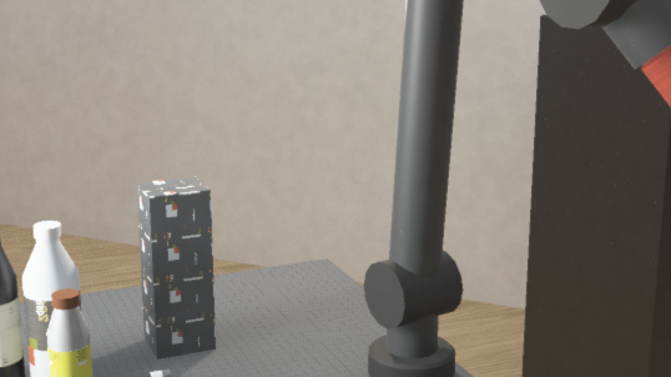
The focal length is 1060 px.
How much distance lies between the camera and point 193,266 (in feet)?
4.34

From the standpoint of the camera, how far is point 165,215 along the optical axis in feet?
4.23

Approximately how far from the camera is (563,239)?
2862 millimetres

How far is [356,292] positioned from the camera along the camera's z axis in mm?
1556

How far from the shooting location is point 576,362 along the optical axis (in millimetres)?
2866

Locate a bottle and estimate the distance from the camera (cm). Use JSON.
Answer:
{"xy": [70, 360], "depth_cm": 115.4}

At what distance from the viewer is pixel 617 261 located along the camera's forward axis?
2653 mm

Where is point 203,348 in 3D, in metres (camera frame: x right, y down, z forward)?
(-0.169, 0.205, 1.357)

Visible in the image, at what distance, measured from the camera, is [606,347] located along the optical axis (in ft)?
8.97

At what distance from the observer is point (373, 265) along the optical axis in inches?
49.23

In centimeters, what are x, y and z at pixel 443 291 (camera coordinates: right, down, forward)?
(12.6, 12.0, 124.1)
